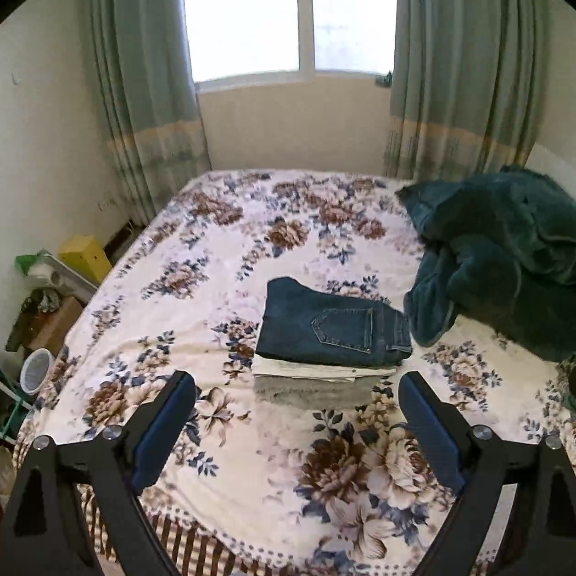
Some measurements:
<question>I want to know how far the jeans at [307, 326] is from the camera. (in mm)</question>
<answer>roughly 587 mm</answer>
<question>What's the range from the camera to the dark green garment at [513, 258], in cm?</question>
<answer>roughly 61.1 cm</answer>
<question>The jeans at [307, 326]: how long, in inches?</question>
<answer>roughly 12.5 in</answer>
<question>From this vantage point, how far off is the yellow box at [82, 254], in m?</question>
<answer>roughly 1.327 m</answer>
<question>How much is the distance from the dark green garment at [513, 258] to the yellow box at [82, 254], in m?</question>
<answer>roughly 2.023 m</answer>
